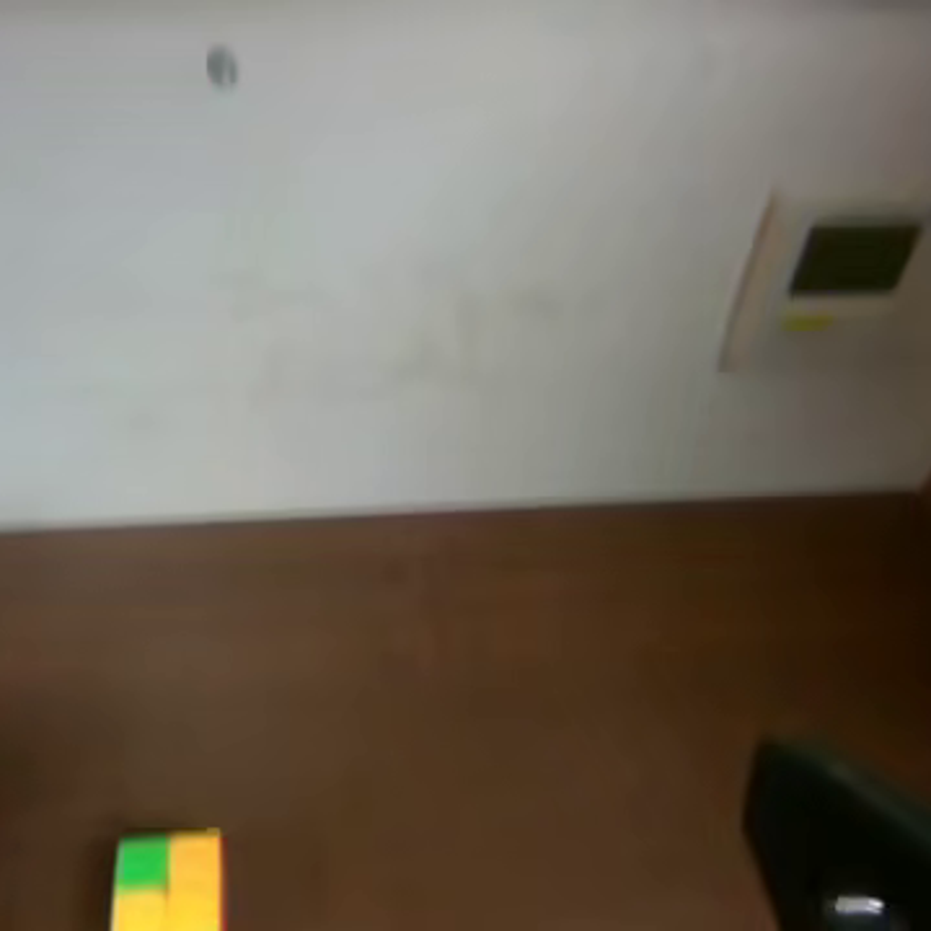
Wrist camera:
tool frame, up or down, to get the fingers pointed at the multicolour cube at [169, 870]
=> In the gripper frame, pointing straight at the multicolour cube at [169, 870] requires the gripper to move down.
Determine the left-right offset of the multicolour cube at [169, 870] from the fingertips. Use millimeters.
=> In the left-right direction, the multicolour cube at [169, 870] is displaced from the claw by 95 mm to the left.
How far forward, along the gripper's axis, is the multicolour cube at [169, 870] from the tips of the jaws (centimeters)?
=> Ignoring sideways offset, the multicolour cube at [169, 870] is ahead of the fingertips along the approach axis by 21.1 cm.
